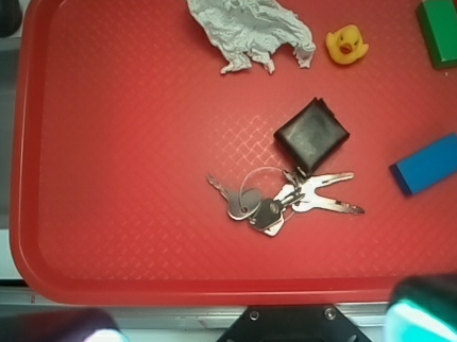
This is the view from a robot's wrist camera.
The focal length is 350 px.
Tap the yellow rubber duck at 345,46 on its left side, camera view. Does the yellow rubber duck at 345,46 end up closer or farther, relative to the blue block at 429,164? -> closer
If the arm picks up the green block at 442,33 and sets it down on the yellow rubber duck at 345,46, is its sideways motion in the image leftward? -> yes
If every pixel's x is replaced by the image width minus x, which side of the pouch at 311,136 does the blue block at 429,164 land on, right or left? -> left
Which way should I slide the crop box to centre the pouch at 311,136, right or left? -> right
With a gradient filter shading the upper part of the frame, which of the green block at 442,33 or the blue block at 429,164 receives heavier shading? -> the green block
